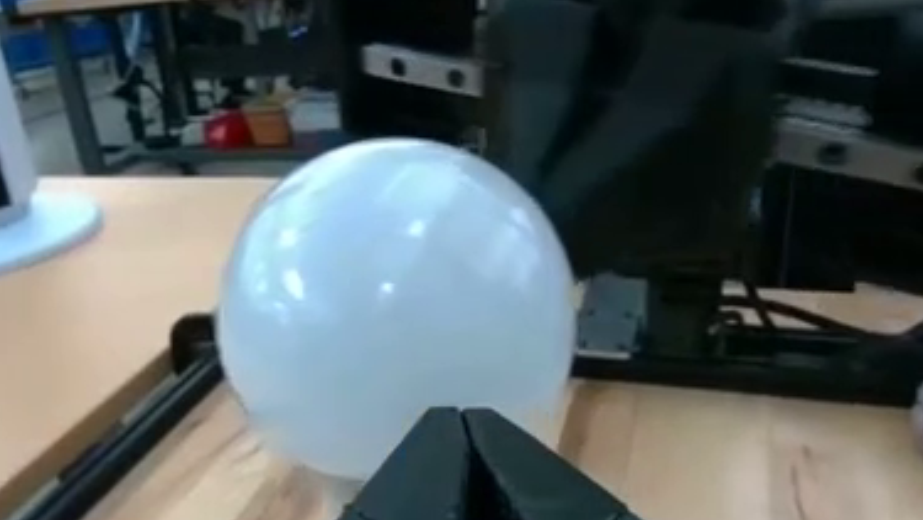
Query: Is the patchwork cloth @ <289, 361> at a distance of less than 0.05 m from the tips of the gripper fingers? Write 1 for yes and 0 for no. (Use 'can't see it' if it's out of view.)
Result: can't see it
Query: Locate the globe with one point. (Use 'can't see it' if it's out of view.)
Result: <395, 311>
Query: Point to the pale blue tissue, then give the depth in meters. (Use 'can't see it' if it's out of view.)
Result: can't see it
